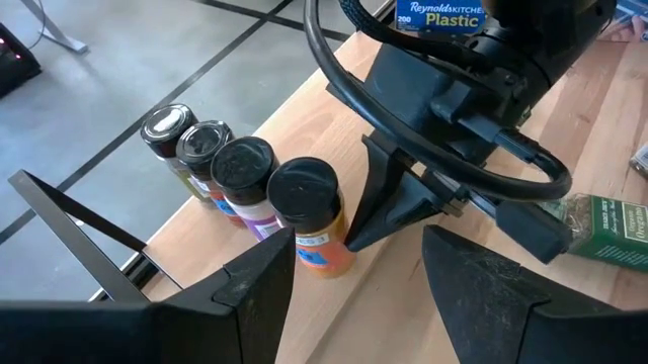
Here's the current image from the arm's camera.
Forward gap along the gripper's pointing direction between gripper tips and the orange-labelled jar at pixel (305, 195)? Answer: Looks like 0.083 meters.
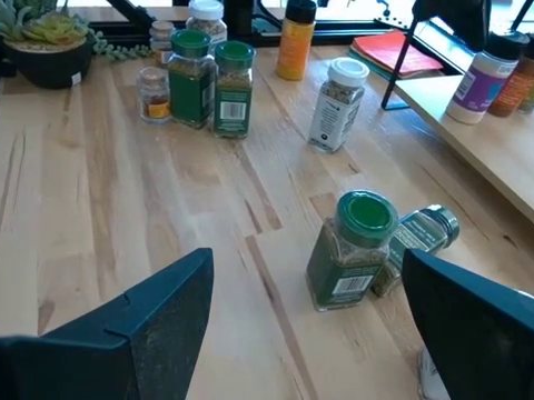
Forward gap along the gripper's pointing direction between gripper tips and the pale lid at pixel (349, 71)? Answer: Looks like 0.327 meters.
